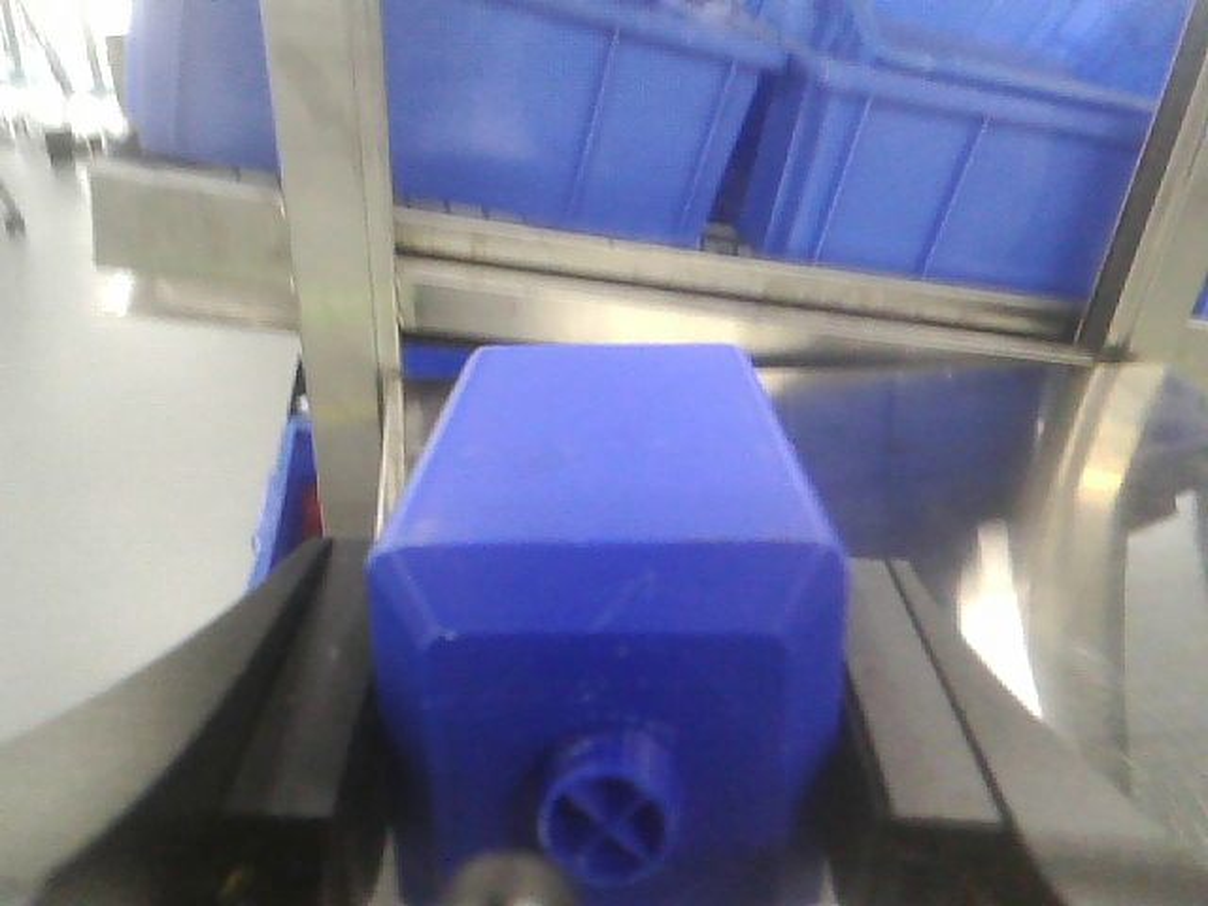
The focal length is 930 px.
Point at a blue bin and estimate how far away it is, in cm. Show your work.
Location: (988, 178)
Endpoints: (928, 276), (959, 61)
Span in the image = sqrt((959 - 928)^2 + (276 - 61)^2) = 217 px
Physical span ≈ 16.4 cm
Distance = focal length * physical span / span in the image = 930 * 16.4 / 217 = 70.3 cm
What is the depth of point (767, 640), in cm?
7.4
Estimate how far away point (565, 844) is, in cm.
8.0
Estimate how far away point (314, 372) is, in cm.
62.5
